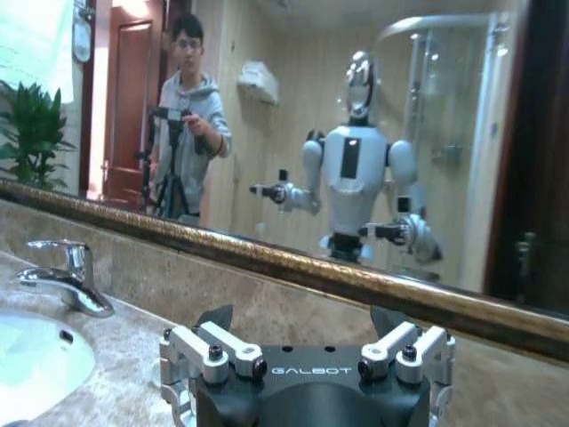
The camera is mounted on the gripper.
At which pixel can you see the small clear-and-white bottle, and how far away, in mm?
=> This photo doesn't show any small clear-and-white bottle.
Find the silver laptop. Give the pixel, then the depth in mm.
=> This image doesn't seem to have a silver laptop in it.
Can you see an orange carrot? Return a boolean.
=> False
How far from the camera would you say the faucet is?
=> ~628 millimeters.
